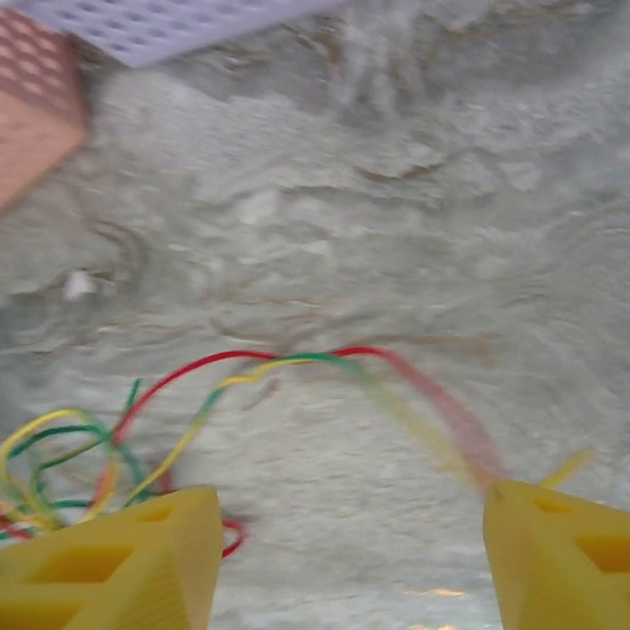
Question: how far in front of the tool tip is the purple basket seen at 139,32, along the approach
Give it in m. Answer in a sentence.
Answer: Projected onto the approach axis, the distance from the fingertips to the purple basket seen at 139,32 comes to 0.231 m.

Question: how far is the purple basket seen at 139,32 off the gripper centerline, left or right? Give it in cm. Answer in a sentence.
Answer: I need to move sideways to line up with the purple basket seen at 139,32, and the move is 10.7 cm left.

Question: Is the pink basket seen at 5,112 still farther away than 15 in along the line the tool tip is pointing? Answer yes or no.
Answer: No

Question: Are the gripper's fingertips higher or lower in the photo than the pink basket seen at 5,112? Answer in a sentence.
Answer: In the photo, the gripper's fingertips appear lower than the pink basket seen at 5,112.

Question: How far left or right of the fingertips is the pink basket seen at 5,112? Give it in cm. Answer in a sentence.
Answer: The lateral offset of the pink basket seen at 5,112 from the gripper fingertips is 18.2 cm left.

